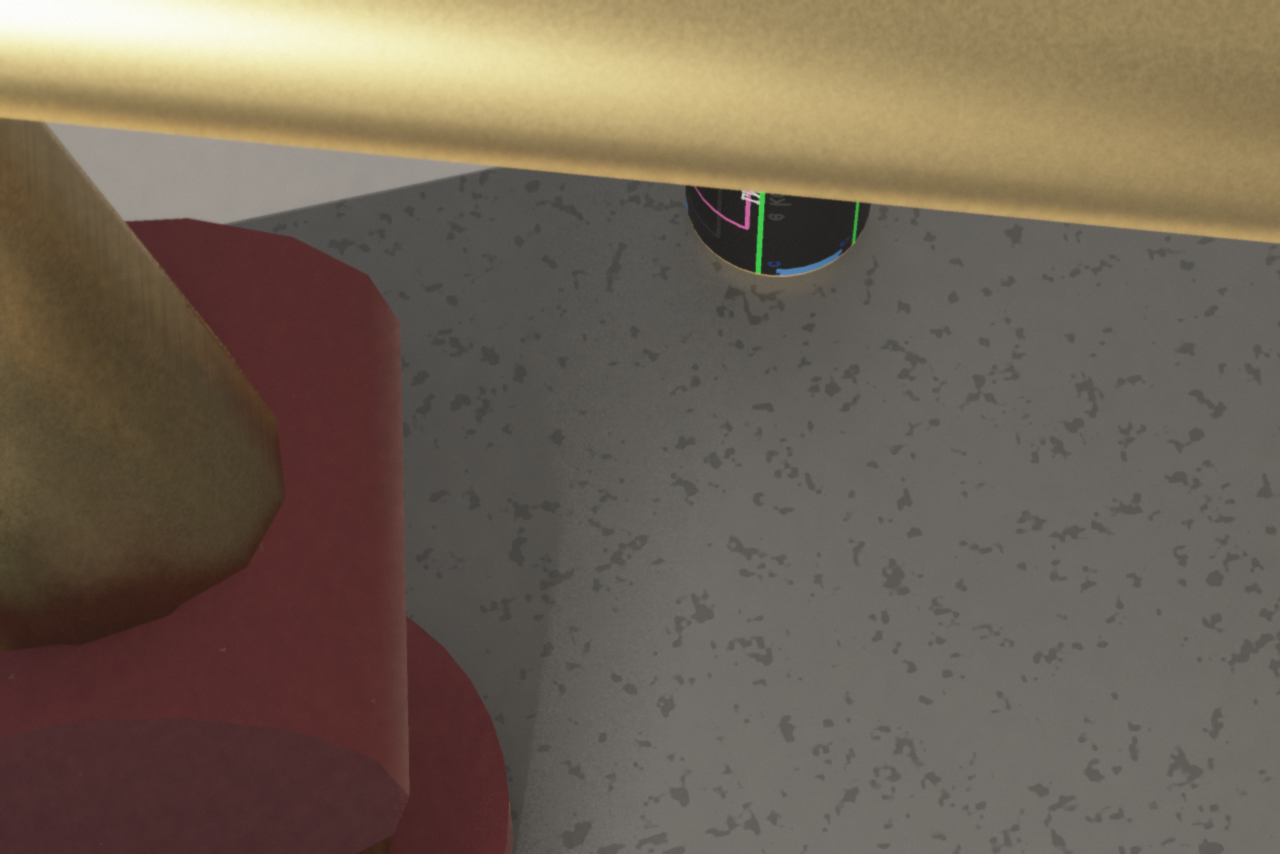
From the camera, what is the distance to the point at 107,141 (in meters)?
1.805

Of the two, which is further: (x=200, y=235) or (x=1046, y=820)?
(x=1046, y=820)

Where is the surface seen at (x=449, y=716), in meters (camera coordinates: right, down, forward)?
(-0.048, 0.074, 0.828)

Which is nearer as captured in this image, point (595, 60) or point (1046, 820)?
point (595, 60)

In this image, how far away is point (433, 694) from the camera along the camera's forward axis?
0.831m

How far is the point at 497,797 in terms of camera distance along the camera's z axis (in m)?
0.820

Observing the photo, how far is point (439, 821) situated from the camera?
2.677 feet

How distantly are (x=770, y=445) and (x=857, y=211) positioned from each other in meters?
0.070

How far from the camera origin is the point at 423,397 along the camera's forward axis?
90.9 centimetres

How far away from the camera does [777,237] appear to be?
35.45 inches

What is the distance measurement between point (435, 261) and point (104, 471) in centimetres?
35.1

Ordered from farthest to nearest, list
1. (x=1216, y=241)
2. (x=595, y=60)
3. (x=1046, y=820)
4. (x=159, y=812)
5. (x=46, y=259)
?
(x=1216, y=241) → (x=1046, y=820) → (x=159, y=812) → (x=46, y=259) → (x=595, y=60)

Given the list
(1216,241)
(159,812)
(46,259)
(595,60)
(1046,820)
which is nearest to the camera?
(595,60)

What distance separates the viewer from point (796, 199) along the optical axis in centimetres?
88.2

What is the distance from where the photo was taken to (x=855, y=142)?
476 mm

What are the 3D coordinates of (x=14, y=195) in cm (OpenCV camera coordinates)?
(-10.2, -3.8, 53.4)

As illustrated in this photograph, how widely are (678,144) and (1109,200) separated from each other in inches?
2.76

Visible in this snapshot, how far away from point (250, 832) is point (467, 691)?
0.163m

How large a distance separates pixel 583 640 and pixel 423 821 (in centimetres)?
8.2

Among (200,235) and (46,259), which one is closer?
(46,259)

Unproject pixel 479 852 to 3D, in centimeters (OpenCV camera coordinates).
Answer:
(-4.0, 10.6, 81.2)

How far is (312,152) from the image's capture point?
1.801 meters

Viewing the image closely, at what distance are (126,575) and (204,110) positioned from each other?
16.9 centimetres
